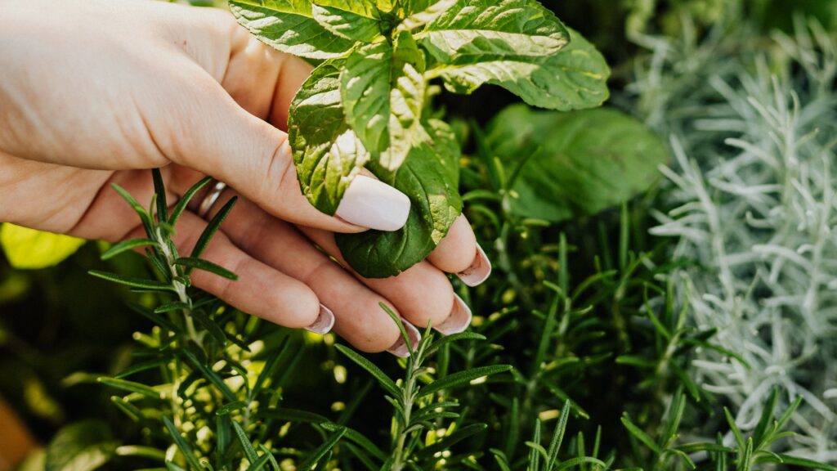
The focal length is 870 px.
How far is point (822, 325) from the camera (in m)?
0.26
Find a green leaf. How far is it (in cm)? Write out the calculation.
Position in the image: (538, 77)
Edges: (427, 74), (608, 75)
Size in pixels = √((608 - 427)² + (75 - 74)²) = 181 px
Physical size ≈ 4.3 cm
Depth = focal length · physical size / size in pixels = 870 · 4.3 / 181 = 20.7 cm
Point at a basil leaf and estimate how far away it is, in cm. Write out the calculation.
Position in the image: (573, 159)
Edges: (491, 150), (667, 160)
Size in pixels = √((667 - 491)² + (160 - 150)²) = 176 px
Physical size ≈ 5.4 cm
Depth = focal length · physical size / size in pixels = 870 · 5.4 / 176 = 26.7 cm
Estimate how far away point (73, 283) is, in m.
0.33
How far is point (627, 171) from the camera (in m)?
0.26
